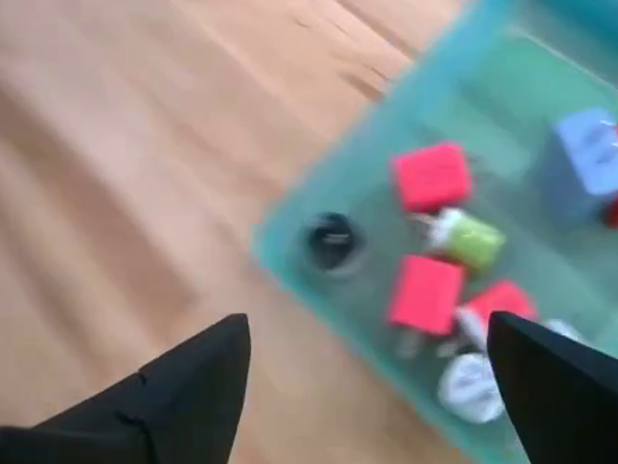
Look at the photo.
Query: Which way should the camera pan to push the red block at (433, 176) out of the frame as quickly as possible: left or right?
1) right
2) left
Result: 2)
Query: Which of the pink plug block at (430, 278) or the red block at (433, 176) has the larger y coordinate if y increases downward in the image?
1) the pink plug block
2) the red block
Result: 1)
